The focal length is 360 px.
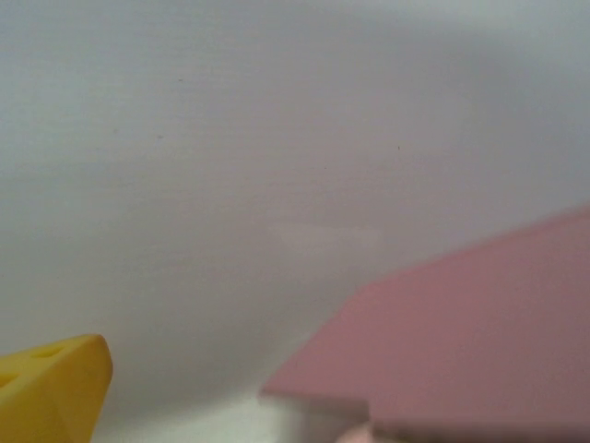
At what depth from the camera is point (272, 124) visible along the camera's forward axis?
142 mm

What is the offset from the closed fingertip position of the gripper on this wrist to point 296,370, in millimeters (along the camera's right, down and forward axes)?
(0, 16, 29)

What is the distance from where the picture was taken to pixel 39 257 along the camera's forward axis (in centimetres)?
10.6

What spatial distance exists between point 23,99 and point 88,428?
97mm

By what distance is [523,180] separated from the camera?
0.638 ft

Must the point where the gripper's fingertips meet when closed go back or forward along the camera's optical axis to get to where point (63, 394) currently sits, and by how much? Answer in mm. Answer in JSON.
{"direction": "back", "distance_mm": 18}

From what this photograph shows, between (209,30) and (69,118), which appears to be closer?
(69,118)

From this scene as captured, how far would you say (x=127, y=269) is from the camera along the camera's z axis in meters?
0.114

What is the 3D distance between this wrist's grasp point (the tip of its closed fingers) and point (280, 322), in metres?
0.038

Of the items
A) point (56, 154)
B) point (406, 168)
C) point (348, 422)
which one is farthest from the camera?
point (406, 168)

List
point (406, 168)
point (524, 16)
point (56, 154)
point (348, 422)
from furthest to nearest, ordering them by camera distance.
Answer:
point (524, 16), point (406, 168), point (348, 422), point (56, 154)

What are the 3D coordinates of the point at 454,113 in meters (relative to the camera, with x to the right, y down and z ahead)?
(0.082, -0.054, 0.182)

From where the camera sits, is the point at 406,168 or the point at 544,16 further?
the point at 544,16

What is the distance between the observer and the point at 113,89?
0.121 m

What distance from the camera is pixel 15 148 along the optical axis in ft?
0.354

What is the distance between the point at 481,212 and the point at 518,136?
5.8cm

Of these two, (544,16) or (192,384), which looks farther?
(544,16)

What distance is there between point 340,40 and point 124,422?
16.8 cm

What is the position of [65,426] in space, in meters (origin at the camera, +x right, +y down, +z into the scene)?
(-0.048, 0.044, 0.077)

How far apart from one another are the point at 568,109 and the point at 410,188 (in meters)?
0.142

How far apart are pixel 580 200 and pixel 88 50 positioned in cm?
26.0

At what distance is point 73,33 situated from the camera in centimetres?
11.9

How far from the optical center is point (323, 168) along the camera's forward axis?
0.148 m

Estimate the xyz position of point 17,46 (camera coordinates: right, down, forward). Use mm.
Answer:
(-86, -55, 113)

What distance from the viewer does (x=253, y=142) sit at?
0.452 ft

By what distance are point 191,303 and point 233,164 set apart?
0.051 m

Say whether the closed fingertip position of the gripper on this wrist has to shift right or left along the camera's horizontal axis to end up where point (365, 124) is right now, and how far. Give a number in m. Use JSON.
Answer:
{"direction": "right", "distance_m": 0.031}
